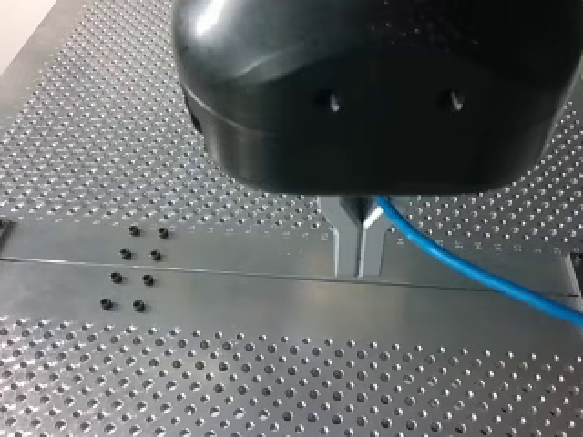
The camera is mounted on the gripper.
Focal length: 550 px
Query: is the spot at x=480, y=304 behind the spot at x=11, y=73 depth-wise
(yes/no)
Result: No.
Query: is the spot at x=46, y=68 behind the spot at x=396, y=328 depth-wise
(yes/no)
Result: Yes.
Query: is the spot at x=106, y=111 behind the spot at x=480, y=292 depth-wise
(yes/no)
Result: Yes.
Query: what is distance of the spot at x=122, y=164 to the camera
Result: 65.4 cm.
